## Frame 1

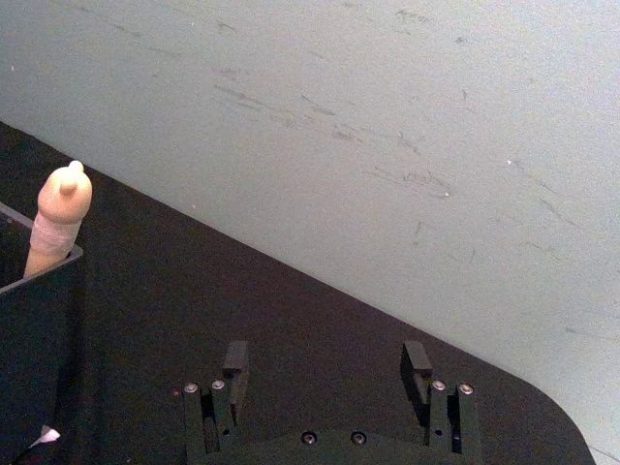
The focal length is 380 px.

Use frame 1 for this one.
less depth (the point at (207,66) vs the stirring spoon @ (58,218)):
The stirring spoon @ (58,218).
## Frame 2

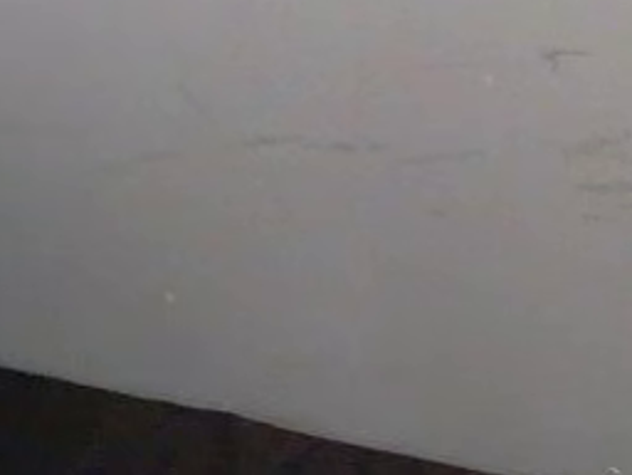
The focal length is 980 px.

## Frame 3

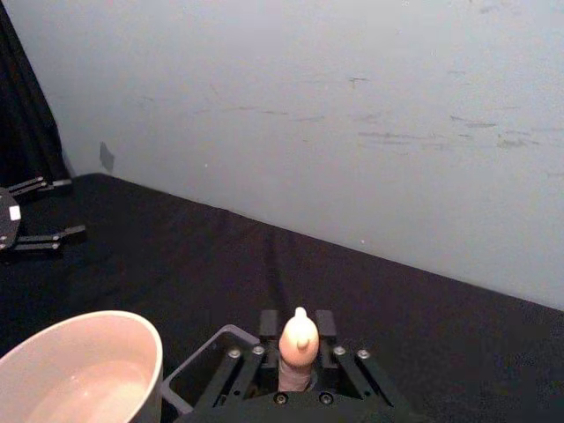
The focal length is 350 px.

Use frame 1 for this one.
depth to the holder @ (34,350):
170 mm.
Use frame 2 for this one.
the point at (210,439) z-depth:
588 mm.
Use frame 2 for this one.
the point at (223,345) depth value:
609 mm.
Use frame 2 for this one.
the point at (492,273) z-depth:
477 mm.
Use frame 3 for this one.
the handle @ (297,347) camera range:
135 mm.
